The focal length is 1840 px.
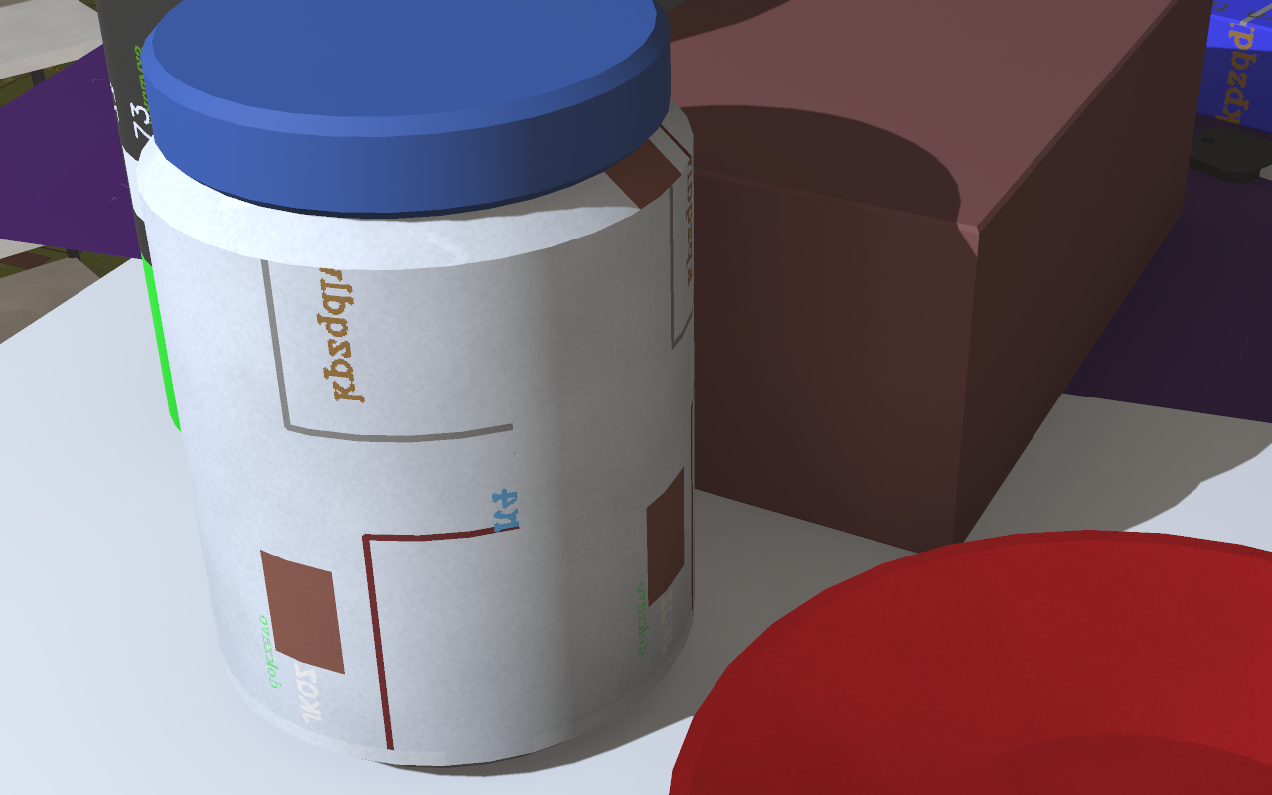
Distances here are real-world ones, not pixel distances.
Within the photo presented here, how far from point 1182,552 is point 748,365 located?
3.40 inches

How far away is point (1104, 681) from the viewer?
30.7 centimetres

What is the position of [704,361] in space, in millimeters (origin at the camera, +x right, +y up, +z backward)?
(13, 7, -355)

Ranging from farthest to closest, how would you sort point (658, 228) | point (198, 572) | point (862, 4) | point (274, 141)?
point (862, 4) → point (198, 572) → point (658, 228) → point (274, 141)

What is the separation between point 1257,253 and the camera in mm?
456

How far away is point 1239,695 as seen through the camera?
0.30m

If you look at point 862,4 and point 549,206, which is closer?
point 549,206

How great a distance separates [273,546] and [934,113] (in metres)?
0.15

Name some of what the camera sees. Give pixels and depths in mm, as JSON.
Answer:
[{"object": "jar", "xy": [430, 359], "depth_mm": 257}]

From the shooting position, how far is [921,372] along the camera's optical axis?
33.2 cm

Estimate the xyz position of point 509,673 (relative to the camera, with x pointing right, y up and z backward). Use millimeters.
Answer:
(-20, -43, -289)

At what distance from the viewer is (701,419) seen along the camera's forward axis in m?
0.36

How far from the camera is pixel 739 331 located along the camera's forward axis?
0.35 meters

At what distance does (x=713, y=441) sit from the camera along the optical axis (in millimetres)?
363

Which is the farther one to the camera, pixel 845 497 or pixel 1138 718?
pixel 845 497

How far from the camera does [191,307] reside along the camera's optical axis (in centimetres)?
26.8

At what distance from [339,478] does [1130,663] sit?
0.14 metres

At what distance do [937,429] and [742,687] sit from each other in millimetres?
73
